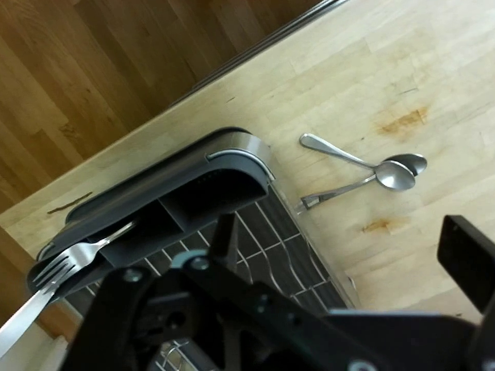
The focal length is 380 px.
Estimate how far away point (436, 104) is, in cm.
48.7
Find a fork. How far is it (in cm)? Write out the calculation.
Pixel: (75, 258)
Endpoints: (33, 282), (135, 222)
Size in the image = √((135 - 33)² + (282 - 222)²) = 118 px
Actual size ≈ 12.7 cm
Distance = focal length · actual size / size in the image = 380 · 12.7 / 118 = 40.9 cm
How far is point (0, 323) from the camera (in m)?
1.846
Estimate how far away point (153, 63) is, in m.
1.345
